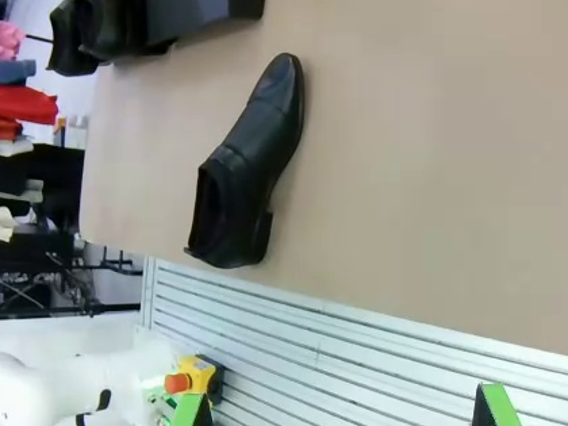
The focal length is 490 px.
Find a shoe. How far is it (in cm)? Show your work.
Pixel: (231, 226)
Edges: (215, 267), (279, 54)
Size in pixels = sqrt((279 - 215)^2 + (267 - 54)^2) = 222 px
True size: about 27.2 cm
Depth = focal length * true size / size in pixels = 490 * 27.2 / 222 = 60.0 cm
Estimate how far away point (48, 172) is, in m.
1.820
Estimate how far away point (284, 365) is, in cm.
79.2
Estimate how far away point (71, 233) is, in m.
2.991
